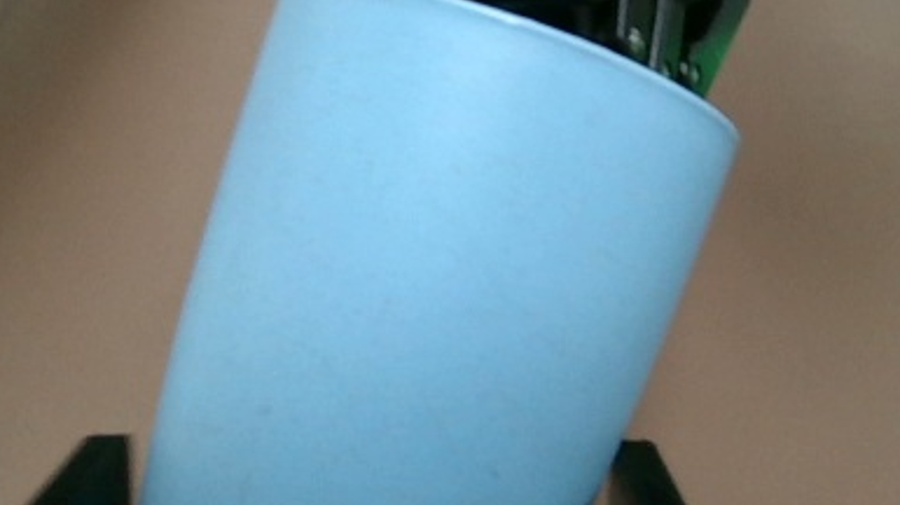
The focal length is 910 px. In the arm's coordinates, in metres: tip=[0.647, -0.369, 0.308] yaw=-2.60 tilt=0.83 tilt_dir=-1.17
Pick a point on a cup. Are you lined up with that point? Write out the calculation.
Cup: at (424, 344)
Where the gripper would land if lowered straight down: (373, 462)
Offset right in the picture ≈ 0.003 m
Offset up in the picture ≈ -0.003 m
Picture right, in the arm's axes = (cos(yaw), sin(yaw)) = (cos(-2.60), sin(-2.60)) = (-0.857, -0.516)
Picture up, in the arm's axes = (-sin(yaw), cos(yaw)) = (0.516, -0.857)
Move = offset right × picture right + offset up × picture up = 0.003 × (-0.857, -0.516) + (-0.003) × (0.516, -0.857) = (-0.004, 0.001) m
Goal = tip + move = (0.647, -0.369) + (-0.004, 0.001) = (0.643, -0.368) m
Length of the move = √((-0.004)² + 0.001²) = 0.004 m
Lined up (within 0.02 m)? 0.004 < 0.02, so yes
